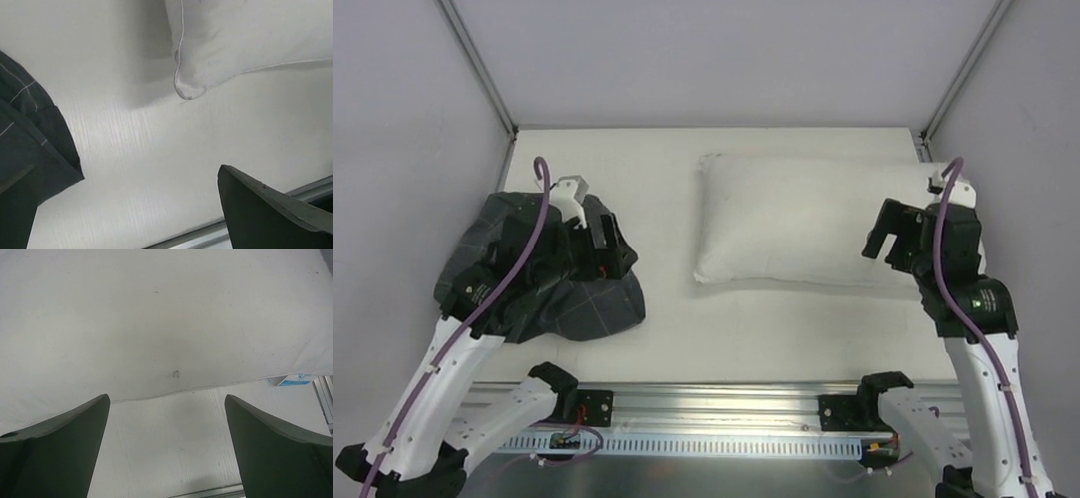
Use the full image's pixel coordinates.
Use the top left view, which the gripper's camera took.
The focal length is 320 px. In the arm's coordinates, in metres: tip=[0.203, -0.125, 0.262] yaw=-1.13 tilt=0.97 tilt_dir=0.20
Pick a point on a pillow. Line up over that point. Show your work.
Pillow: at (260, 10)
Where the gripper would land: (61, 159)
Error right in the image ~ 0.183 m
Error up in the image ~ 0.153 m
Image right, in the arm's axes = (cos(yaw), sin(yaw)) = (cos(-1.13), sin(-1.13)) = (0.427, -0.904)
Image up, in the arm's axes = (-sin(yaw), cos(yaw)) = (0.904, 0.427)
Move = error right * image right + error up * image up = 0.183 * (0.427, -0.904) + 0.153 * (0.904, 0.427) = (0.216, -0.100) m
New position = tip + move = (0.203, -0.125) + (0.216, -0.100) = (0.419, -0.225) m
Length of the move = sqrt(0.216**2 + (-0.100)**2) = 0.238 m
Lined up already (within 0.02 m)? 0.238 >= 0.02, so no
